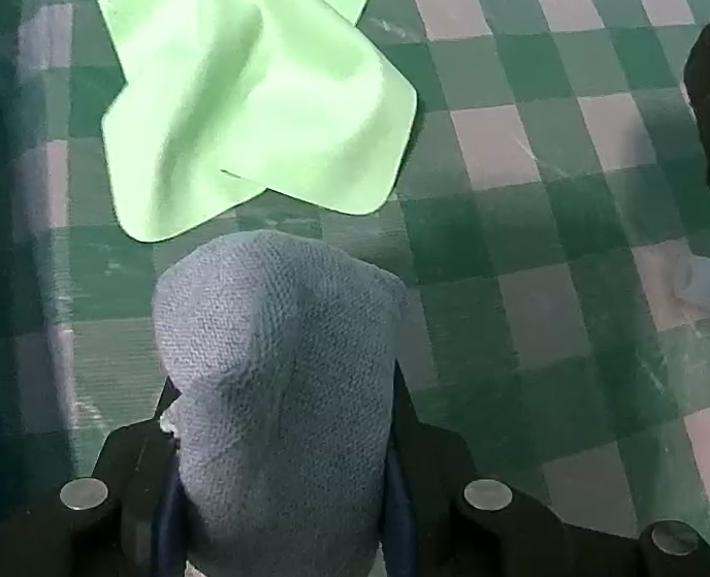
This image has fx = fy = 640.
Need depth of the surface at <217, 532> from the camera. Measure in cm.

8.6

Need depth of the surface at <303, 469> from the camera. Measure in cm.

9.0

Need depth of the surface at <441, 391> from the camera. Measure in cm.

21.1

